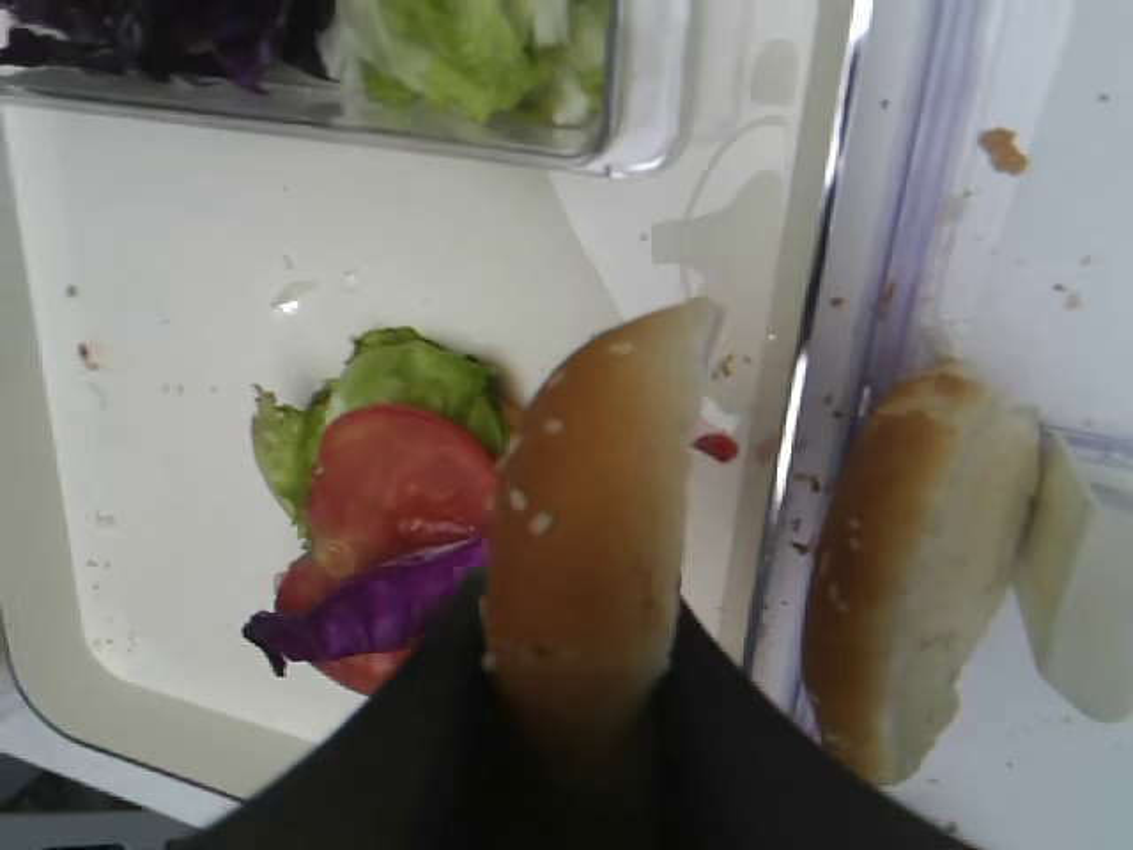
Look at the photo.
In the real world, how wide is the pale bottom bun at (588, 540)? Around 20 mm.
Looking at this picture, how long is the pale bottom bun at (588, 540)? Around 47 mm.
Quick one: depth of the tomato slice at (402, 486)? Around 218 mm.
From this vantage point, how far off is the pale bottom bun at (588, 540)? Around 88 mm.
